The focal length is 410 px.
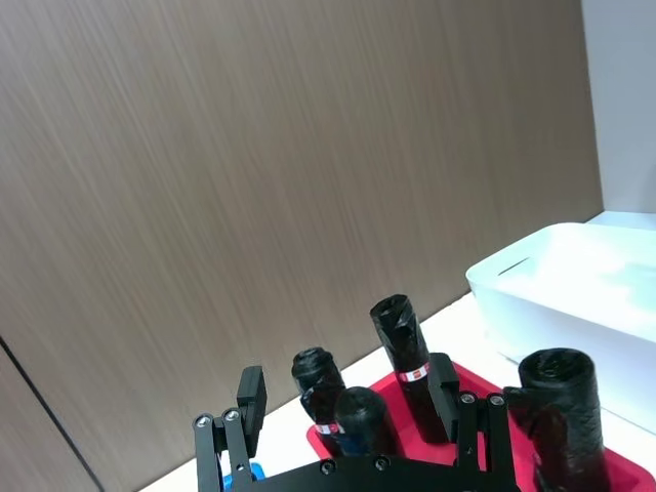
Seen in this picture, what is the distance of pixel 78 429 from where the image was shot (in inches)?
18.62

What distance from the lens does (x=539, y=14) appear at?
702mm

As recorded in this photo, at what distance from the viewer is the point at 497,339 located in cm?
52.3

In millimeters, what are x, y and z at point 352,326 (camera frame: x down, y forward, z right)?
(131, 621, 34)

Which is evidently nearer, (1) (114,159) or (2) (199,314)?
(1) (114,159)

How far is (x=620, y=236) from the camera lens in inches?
20.47

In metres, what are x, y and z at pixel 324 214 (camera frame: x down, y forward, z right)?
(-0.037, 0.577, -0.008)

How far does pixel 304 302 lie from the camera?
58.1 cm

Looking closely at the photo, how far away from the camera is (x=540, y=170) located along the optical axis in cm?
75.7

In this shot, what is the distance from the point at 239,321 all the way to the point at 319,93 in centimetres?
32.6

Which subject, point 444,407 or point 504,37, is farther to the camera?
point 504,37

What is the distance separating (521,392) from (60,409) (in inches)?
19.30

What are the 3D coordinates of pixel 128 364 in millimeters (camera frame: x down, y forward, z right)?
(150, 489, -245)

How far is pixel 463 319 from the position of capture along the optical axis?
2.109 ft

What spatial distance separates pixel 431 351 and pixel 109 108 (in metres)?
0.52

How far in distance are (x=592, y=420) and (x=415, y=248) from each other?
41.2cm

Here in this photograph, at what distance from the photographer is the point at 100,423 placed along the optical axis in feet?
1.58

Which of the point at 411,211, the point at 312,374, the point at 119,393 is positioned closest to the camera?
the point at 312,374

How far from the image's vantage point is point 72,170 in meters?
0.44

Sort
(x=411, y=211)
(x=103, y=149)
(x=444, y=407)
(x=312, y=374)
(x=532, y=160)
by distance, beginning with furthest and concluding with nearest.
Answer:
(x=532, y=160) → (x=411, y=211) → (x=103, y=149) → (x=312, y=374) → (x=444, y=407)

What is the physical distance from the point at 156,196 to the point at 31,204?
0.12 m

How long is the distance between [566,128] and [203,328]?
74.4cm

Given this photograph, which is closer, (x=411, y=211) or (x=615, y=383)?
(x=615, y=383)
